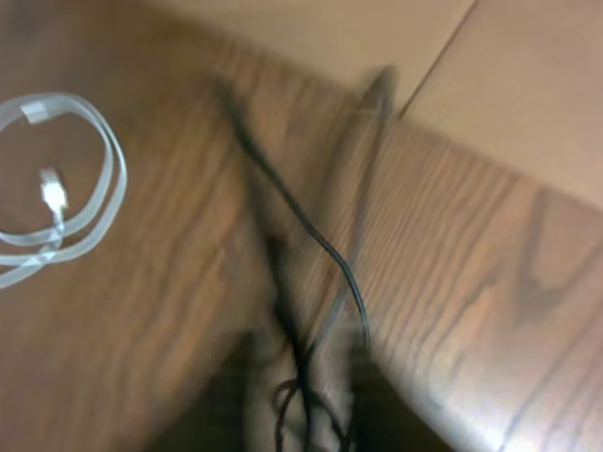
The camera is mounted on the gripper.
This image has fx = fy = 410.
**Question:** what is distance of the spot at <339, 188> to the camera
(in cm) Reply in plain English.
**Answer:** Measured from the camera, the spot at <339, 188> is 31.9 cm away.

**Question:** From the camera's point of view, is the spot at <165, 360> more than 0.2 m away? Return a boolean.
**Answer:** True

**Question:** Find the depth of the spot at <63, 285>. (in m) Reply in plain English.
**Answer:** The distance from the camera to the spot at <63, 285> is 0.305 m.

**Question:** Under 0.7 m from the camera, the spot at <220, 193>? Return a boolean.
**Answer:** True

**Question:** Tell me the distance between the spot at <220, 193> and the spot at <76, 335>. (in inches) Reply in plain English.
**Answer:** The estimated distance from the spot at <76, 335> to the spot at <220, 193> is 6.0 in.

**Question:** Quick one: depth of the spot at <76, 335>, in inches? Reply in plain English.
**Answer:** The spot at <76, 335> is at a depth of 11.8 in.

